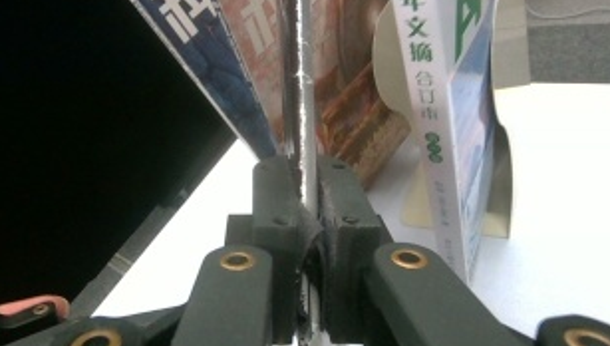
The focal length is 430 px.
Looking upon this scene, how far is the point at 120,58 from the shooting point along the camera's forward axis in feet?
3.816

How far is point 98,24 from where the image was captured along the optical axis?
108.8cm

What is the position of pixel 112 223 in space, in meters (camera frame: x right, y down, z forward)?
(-0.593, 0.156, 1.275)

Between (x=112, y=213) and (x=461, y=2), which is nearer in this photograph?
(x=461, y=2)

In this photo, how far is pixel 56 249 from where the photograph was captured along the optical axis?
1.141m

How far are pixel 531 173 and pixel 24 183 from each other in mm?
1106

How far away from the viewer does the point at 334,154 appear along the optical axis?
33.8cm

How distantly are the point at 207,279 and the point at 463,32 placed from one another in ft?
0.557

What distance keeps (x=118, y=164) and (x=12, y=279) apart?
410 mm

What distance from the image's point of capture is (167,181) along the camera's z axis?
56.01 inches

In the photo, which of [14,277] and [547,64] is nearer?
[14,277]

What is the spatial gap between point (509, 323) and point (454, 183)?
0.125 meters

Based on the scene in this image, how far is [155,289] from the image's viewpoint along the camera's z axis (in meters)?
0.430

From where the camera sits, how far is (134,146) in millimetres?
1270

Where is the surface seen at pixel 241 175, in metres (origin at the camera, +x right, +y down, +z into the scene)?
(-0.076, 0.003, 0.502)

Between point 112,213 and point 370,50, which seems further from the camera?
point 112,213

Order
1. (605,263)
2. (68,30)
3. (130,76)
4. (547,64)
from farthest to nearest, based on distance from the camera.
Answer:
(547,64)
(130,76)
(68,30)
(605,263)

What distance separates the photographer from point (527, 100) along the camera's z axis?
0.419 m

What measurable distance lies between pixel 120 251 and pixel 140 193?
0.191m

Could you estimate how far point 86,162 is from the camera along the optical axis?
115.0cm

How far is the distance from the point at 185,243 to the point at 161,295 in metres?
0.060

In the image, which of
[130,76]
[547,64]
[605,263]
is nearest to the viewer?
[605,263]

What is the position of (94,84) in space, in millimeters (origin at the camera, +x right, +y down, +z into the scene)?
(-575, -241, 1117)
